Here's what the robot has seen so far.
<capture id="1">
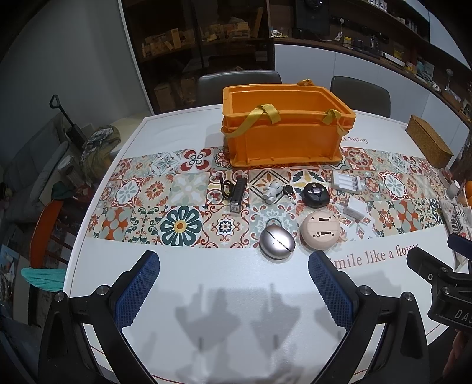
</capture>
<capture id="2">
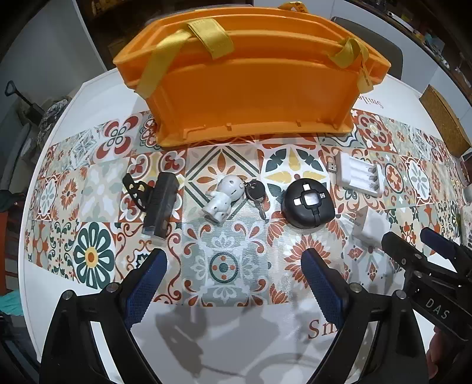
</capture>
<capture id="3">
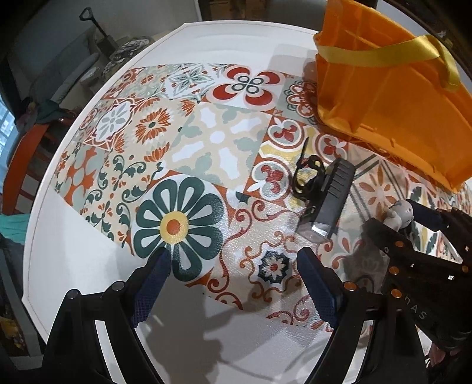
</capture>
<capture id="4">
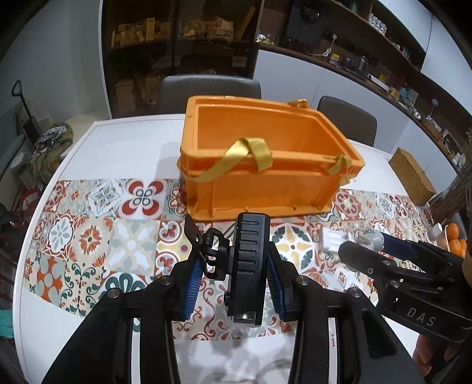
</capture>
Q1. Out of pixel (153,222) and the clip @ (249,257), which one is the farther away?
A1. pixel (153,222)

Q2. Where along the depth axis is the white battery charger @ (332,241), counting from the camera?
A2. 31 centimetres

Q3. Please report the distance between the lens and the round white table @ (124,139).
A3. 43 centimetres

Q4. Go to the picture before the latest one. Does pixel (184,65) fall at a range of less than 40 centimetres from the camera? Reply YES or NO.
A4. YES

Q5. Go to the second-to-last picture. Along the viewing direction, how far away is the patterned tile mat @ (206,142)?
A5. 18 centimetres

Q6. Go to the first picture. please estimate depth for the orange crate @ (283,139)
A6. 36 centimetres

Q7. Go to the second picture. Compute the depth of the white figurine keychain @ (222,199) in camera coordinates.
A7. 18 centimetres

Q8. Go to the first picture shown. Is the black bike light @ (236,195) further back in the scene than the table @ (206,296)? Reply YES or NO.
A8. YES

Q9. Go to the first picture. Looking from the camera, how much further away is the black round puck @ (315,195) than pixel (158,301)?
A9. 7 centimetres

